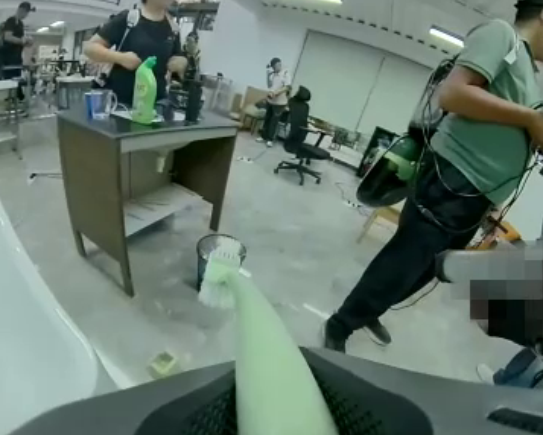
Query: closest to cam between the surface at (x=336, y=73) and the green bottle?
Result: The green bottle is closest.
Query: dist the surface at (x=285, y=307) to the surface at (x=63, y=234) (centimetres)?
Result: Roughly 137.3 cm.
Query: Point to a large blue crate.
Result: I don't see the large blue crate anywhere in the frame.
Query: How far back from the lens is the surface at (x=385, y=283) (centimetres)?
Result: The depth is 79.4 cm.
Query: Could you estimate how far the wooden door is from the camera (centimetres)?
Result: I'd need a view that shows the wooden door, and this one doesn't.
